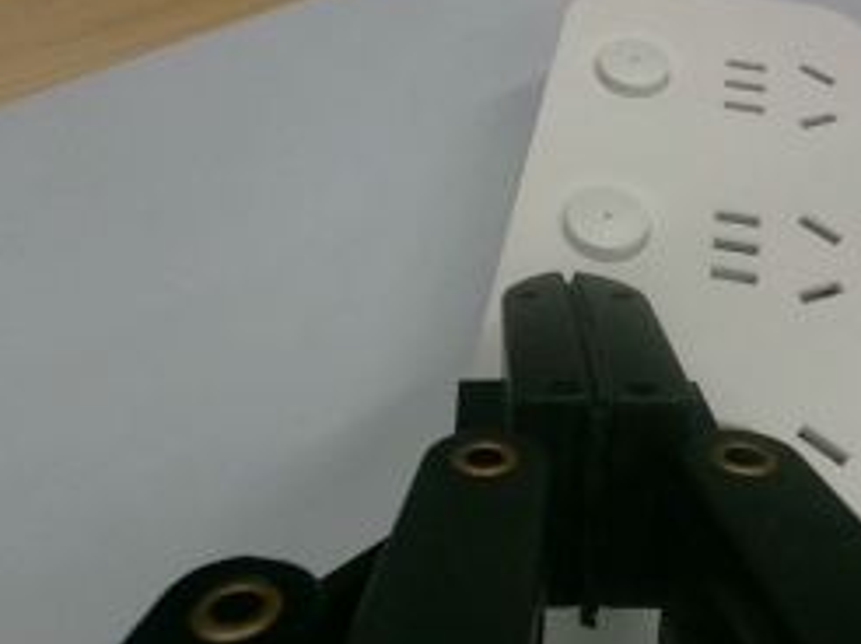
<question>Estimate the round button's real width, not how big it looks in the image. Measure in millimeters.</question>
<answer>14 mm</answer>
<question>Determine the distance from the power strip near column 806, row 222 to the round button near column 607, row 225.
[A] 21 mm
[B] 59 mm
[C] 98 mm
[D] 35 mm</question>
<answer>[D] 35 mm</answer>
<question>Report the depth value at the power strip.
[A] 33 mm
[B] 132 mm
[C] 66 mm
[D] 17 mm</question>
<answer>[B] 132 mm</answer>
